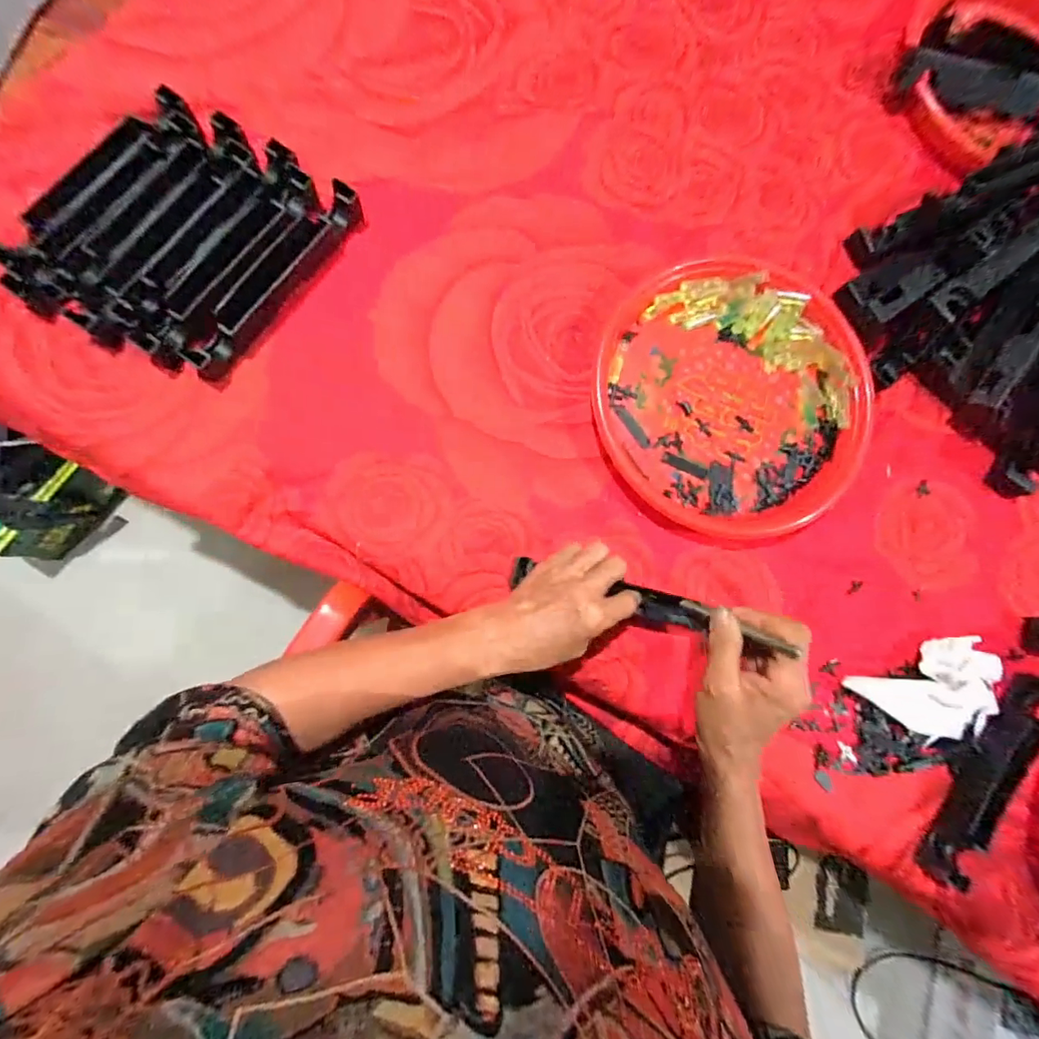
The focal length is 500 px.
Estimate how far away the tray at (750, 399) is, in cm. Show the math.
Endpoints: (733, 258), (733, 540)
Actual span: about 25.4 cm
Apparent span = 540 - 258 = 282 px
Distance = focal length * actual span / apparent span = 500 * 25.4 / 282 = 45.0 cm
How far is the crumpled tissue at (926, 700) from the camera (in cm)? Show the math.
Endpoints: (842, 681), (1001, 681)
Actual span: about 13.6 cm
Apparent span = 1001 - 842 = 159 px
Distance = focal length * actual span / apparent span = 500 * 13.6 / 159 = 42.8 cm
